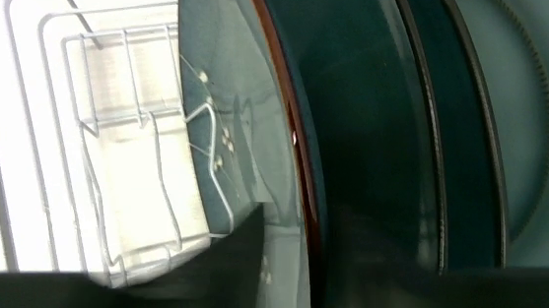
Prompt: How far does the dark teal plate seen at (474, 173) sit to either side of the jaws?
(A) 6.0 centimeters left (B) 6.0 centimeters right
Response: B

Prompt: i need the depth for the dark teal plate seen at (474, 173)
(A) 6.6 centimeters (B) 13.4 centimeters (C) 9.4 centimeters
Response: B

